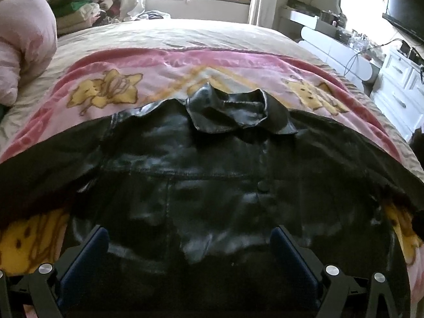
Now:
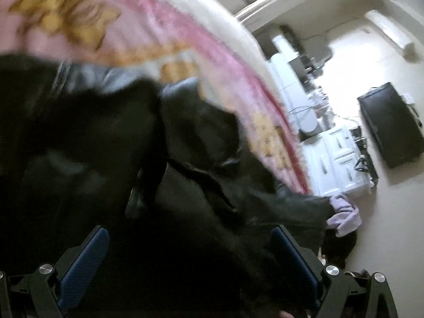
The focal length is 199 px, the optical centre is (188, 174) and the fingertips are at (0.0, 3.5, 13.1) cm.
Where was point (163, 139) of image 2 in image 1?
[192, 124]
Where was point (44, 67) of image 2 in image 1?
[103, 119]
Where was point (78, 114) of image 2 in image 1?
[132, 131]
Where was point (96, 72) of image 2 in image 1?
[134, 108]
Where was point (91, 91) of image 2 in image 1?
[133, 116]
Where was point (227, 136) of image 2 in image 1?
[260, 108]
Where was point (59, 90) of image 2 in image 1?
[115, 124]
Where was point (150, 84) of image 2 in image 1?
[176, 99]
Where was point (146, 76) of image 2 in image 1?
[173, 98]
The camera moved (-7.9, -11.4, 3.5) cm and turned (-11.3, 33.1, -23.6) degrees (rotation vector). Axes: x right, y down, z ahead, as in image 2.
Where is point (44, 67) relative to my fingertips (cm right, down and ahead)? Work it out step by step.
In image 1: (103, 119)
Lens distortion: too large to triangulate
Depth by eye ≈ 11.9 cm
Right of the camera ≈ -12.4 cm
Down from the camera ≈ -9.2 cm
Offset = (right, down, depth) - fingertips = (-12.4, -9.2, 11.9) - (0.0, 3.5, 13.1) = (-12.4, -12.7, -1.2) cm
Between the fingers? no
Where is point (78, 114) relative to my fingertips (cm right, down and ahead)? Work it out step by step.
In image 1: (132, 131)
Lens distortion: large, but it has little effect on this depth
With the camera's turn undone = (132, 131) rotated by (11.3, -33.1, 23.6) degrees = (1, -4)
Parallax in y = -4 - 114 = -118 px
Pixels from centre = -4 - 174 = -178 px
Depth = (focal length * move down - pixels from centre * move ahead) / parallax = (199 * (-11.4) - (-178) * 3.5) / (-118) = (-2268.6 - (-623)) / (-118) = -1645.6 / (-118) = 13.9 cm
Right of the camera ≈ -8.8 cm
Down from the camera ≈ -4.9 cm
Offset = (right, down, depth) - fingertips = (-8.8, -4.9, 13.9) - (0.0, 3.5, 13.1) = (-8.8, -8.4, 0.8) cm
Between the fingers? no
